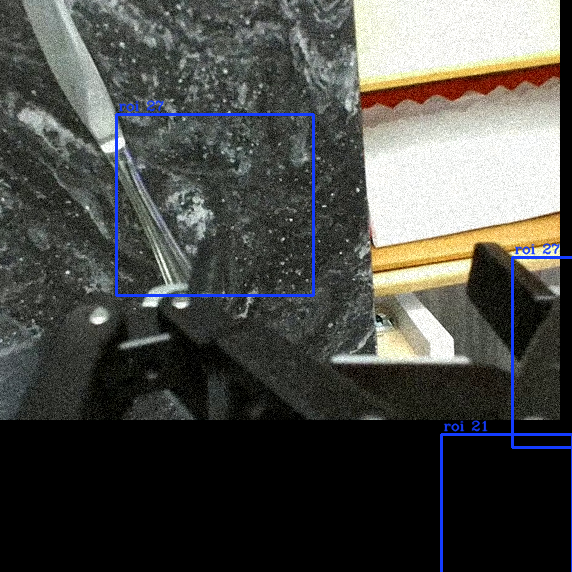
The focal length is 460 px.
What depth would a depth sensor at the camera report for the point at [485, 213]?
428 millimetres
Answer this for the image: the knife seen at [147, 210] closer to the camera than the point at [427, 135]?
yes
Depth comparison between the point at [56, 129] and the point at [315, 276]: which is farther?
the point at [315, 276]
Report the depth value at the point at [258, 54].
240 millimetres
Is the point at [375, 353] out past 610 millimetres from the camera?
no
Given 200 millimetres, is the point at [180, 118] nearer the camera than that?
no
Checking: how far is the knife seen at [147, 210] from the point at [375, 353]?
173 millimetres
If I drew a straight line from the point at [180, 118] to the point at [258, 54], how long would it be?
53 millimetres
